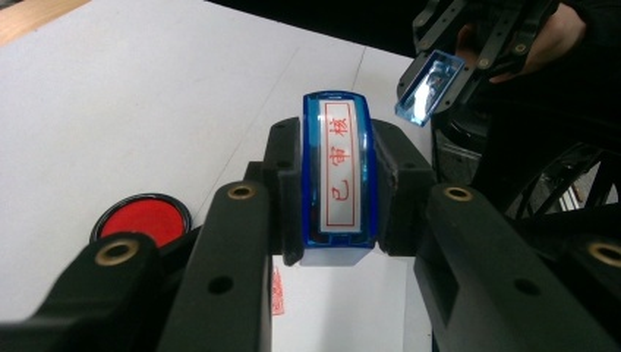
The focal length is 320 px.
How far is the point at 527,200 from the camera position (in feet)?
2.916

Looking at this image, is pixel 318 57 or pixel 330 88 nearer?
pixel 330 88

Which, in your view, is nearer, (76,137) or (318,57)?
(76,137)

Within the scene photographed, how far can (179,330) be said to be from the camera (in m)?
0.046

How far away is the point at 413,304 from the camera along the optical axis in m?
0.244

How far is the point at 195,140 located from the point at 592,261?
30.8 cm

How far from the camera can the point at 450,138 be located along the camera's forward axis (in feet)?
2.663

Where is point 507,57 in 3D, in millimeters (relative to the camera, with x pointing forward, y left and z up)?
(204, -127, 76)

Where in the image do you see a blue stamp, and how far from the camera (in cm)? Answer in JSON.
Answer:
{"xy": [336, 176], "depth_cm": 9.9}

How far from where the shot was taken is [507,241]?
0.064 m

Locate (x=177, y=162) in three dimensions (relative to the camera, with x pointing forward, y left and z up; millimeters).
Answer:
(293, 122, 13)

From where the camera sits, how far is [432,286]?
79 mm

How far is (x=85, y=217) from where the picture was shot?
0.245 m

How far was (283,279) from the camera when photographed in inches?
9.42

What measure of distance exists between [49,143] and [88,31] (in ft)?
0.657

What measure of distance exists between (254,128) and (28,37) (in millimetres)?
301

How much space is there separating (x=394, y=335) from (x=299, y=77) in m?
0.315

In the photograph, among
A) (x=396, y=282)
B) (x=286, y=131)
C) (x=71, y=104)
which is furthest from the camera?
(x=71, y=104)
